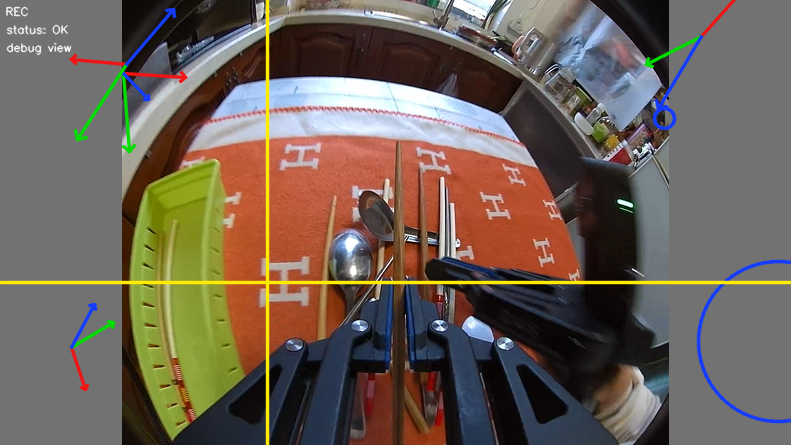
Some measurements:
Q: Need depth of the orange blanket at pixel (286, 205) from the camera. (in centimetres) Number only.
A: 19.4
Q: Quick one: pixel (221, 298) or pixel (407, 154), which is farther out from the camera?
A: pixel (407, 154)
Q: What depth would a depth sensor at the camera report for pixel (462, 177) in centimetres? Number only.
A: 27.9
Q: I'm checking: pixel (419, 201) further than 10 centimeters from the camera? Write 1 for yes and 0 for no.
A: 1
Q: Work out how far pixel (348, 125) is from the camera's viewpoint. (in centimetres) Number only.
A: 26.6
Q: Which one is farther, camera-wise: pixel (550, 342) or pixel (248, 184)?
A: pixel (248, 184)
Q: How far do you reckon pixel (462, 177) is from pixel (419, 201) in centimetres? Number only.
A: 9.0
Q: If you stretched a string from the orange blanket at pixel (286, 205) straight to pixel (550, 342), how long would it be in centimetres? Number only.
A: 23.4
